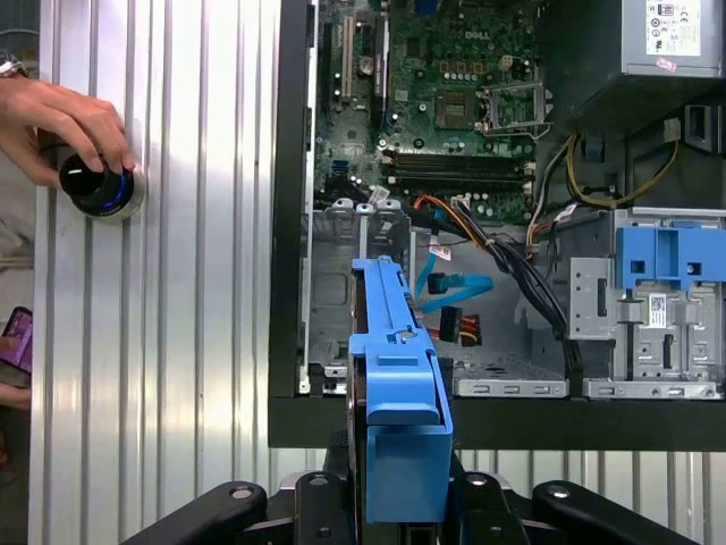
<question>Would you say the disk at pixel x=391, y=375 or the knob at pixel x=99, y=189 is farther from the camera?</question>
<answer>Farther: the knob</answer>
<question>When you look at this photo, can you tell me which of the two, pixel x=715, y=149 or pixel x=326, y=17, is positioned farther away from the camera that took it?</question>
<answer>That's pixel x=326, y=17.</answer>
<question>Work out how far pixel x=669, y=458 is from the camera's viewpoint. Answer in cm. A rough figure will do.</question>
<answer>Close to 50cm.</answer>
